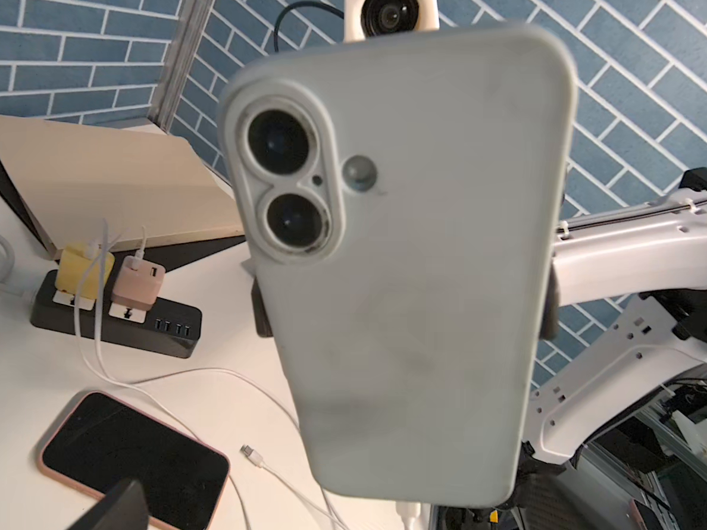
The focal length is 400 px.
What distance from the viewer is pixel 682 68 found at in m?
0.556

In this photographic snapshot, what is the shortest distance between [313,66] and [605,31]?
25.69 inches

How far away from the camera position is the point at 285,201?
0.096 meters

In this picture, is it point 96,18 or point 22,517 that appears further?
point 96,18

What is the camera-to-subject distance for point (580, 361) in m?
0.427

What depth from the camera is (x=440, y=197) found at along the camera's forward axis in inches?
3.64

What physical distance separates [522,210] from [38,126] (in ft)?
2.149

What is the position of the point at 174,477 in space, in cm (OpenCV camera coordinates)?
(-15.9, 17.6, 35.0)

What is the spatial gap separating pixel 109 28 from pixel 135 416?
20.68 inches

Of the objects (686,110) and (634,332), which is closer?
(634,332)

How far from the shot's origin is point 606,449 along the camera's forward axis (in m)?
0.871

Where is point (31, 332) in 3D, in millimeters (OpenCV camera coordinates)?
(-309, 60, 371)

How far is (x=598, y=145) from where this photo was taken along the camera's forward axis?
0.617m

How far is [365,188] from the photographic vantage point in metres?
0.093

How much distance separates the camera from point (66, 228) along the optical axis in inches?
17.56

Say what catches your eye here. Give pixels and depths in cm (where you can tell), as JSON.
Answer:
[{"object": "thin white charging cable", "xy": [409, 522]}, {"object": "phone", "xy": [403, 270], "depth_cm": 10.4}]

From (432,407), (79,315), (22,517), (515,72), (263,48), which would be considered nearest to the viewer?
(515,72)

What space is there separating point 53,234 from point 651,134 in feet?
2.611
